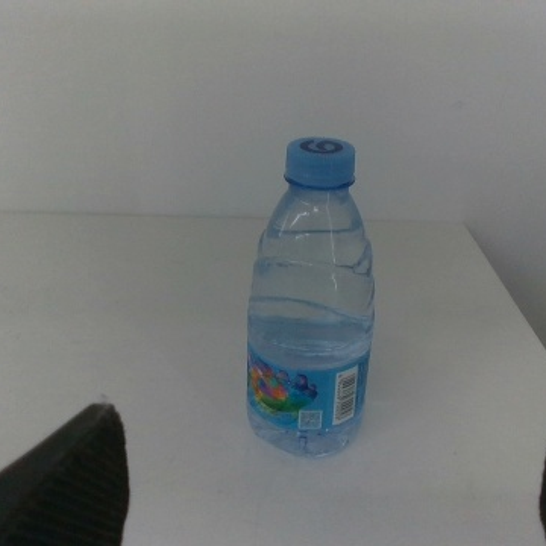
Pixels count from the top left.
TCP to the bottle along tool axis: 20.3 centimetres
